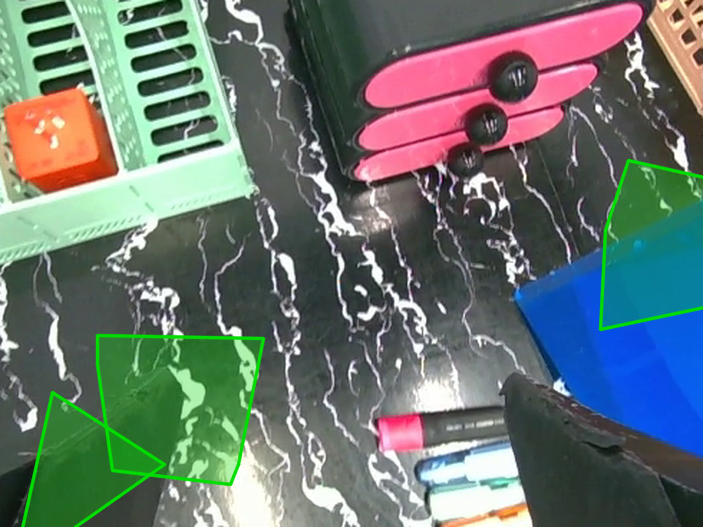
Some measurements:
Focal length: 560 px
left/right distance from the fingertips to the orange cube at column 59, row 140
Around 215 millimetres left.

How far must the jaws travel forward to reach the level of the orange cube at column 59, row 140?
Approximately 277 millimetres.

